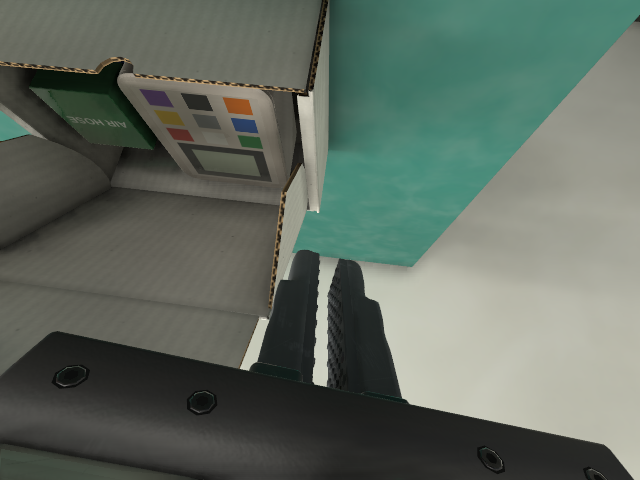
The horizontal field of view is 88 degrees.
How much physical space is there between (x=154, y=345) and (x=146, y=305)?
0.033m

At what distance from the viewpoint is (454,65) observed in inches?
9.38

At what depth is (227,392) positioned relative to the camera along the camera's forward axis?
57 millimetres

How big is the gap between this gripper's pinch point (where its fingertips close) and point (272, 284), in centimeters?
5.2

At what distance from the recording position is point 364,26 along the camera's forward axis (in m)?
0.220

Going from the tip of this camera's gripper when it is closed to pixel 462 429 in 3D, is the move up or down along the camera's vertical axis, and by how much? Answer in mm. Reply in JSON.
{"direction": "down", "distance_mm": 20}

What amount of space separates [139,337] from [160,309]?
2.2 cm

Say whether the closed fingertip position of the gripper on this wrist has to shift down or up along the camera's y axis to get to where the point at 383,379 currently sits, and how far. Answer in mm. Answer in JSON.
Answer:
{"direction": "down", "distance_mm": 21}

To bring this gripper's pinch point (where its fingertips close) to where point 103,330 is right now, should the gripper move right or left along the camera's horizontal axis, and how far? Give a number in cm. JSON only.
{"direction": "left", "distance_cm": 11.4}

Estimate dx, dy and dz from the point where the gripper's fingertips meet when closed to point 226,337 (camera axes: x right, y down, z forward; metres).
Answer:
(-0.051, 0.036, 0.023)

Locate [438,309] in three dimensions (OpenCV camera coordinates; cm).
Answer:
(24.7, 14.5, 69.5)

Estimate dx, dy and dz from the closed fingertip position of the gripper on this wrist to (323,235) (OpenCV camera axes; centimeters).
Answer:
(0.5, -2.4, 45.5)

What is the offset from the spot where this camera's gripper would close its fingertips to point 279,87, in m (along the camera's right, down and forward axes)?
(-0.023, -0.096, 0.025)

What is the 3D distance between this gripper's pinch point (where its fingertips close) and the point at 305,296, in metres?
0.041

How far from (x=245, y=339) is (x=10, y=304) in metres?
0.133

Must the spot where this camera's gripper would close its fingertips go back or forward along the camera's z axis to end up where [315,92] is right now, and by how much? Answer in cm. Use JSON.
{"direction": "forward", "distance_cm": 3.3}

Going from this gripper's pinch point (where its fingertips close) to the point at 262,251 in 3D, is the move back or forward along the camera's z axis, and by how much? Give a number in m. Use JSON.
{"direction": "forward", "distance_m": 0.097}

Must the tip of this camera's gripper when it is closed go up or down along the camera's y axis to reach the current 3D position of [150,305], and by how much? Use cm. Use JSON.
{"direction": "down", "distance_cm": 2.2}

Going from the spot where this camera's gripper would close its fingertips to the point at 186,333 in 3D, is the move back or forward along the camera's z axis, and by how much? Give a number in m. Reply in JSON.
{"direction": "forward", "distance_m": 0.023}

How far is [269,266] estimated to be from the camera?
0.233m
